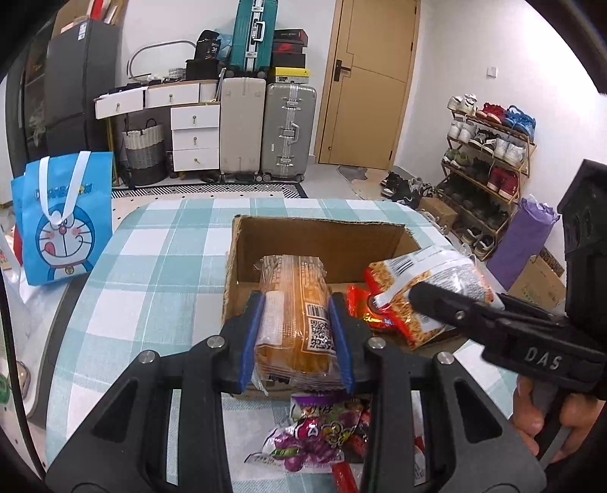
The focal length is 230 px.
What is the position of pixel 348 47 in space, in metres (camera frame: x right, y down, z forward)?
(0.654, -2.383, 2.157)

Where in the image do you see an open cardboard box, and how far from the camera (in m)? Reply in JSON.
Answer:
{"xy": [323, 235], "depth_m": 0.321}

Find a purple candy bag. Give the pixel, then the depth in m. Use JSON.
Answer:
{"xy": [319, 432], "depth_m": 0.157}

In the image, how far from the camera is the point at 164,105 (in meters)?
1.629

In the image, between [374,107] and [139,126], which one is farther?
[374,107]

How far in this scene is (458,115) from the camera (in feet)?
5.424

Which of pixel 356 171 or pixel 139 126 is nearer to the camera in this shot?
pixel 139 126

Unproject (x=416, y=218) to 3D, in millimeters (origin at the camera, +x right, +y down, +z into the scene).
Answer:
(384, -64, 678)

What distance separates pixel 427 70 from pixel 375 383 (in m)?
3.536

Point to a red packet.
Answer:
(360,307)

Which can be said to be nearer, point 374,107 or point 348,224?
point 348,224

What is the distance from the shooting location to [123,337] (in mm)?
248

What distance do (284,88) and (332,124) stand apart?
3.331 feet

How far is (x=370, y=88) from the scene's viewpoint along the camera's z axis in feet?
8.171

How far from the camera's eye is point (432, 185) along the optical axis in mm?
2433

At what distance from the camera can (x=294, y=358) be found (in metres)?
0.095

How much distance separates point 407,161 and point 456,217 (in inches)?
55.18

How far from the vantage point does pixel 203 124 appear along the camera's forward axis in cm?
185.4

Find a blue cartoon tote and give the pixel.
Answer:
(65,220)

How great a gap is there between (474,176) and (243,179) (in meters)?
2.257

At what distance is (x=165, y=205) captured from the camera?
558 mm

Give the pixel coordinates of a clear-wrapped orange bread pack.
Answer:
(294,303)

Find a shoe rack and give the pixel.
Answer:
(489, 159)
